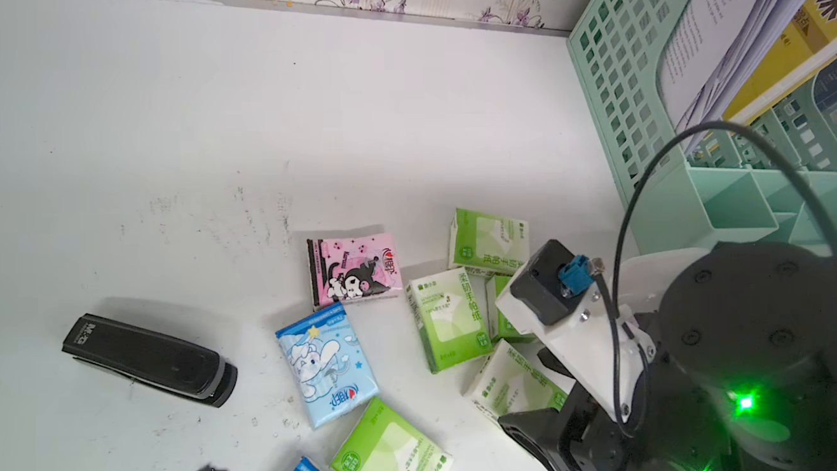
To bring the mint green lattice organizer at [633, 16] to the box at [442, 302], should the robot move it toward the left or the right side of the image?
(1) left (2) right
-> (1) left
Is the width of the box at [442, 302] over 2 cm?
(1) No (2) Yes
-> (2) Yes
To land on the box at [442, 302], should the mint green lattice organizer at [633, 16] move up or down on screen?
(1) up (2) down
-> (2) down
